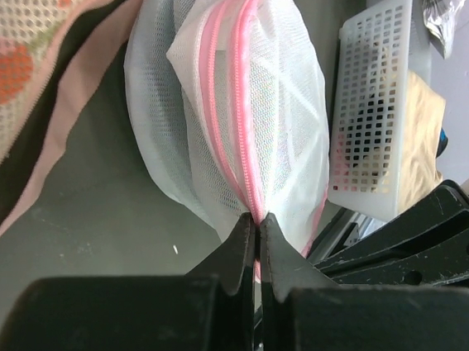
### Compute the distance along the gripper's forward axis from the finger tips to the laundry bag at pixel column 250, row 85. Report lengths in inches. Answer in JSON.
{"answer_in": 1.2}

